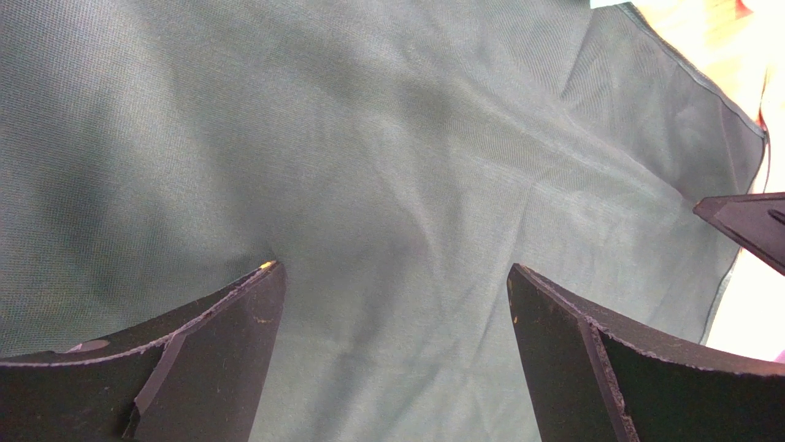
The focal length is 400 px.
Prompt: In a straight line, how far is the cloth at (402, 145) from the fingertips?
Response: 59 mm.

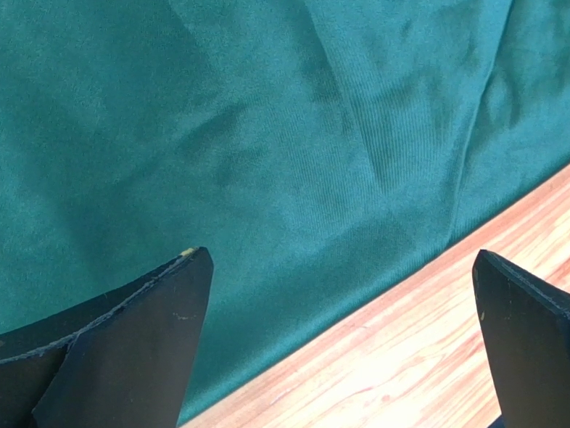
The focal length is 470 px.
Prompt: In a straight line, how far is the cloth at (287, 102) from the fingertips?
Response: 105 mm.

